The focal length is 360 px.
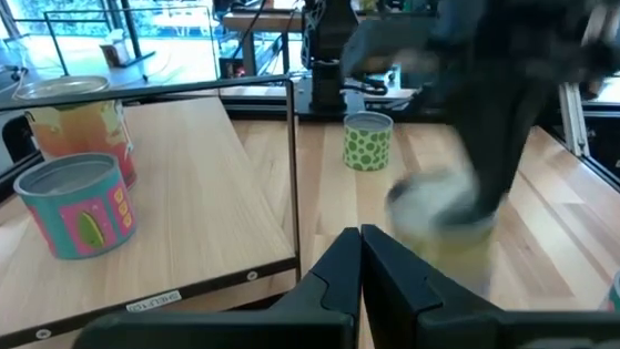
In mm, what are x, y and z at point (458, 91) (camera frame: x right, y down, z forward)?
(86, -48, 204)

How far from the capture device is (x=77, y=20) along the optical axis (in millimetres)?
3613

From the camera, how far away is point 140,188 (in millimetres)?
352

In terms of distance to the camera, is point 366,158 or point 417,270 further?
point 366,158

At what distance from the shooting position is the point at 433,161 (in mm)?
486

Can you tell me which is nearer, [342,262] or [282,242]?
[342,262]

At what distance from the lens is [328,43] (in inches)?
21.26

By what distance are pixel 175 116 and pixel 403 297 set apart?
500mm

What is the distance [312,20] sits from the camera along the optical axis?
1.778 ft

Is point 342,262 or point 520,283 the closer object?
point 342,262

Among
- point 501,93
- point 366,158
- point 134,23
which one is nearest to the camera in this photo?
point 501,93

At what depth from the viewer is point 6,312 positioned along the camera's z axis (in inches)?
9.14

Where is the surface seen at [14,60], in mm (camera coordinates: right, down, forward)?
(-2842, -1101, 3573)

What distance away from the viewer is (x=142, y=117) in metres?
0.510

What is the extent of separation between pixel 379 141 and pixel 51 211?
336 mm

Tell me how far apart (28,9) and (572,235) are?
473.2 centimetres

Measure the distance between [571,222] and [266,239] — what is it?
12.76 inches

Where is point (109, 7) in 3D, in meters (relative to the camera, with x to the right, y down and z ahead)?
(-1.923, -1.607, 3.521)

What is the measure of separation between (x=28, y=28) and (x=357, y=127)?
4532mm

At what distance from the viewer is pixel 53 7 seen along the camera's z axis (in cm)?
357.7

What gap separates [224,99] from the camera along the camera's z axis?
2.164 ft

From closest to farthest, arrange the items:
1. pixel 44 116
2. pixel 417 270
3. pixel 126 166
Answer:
1. pixel 417 270
2. pixel 44 116
3. pixel 126 166
